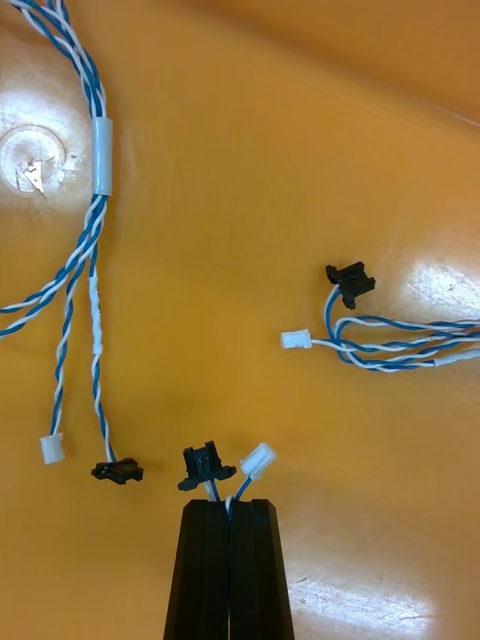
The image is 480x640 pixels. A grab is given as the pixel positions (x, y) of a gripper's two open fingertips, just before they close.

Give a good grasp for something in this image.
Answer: [[114, 499], [134, 421]]

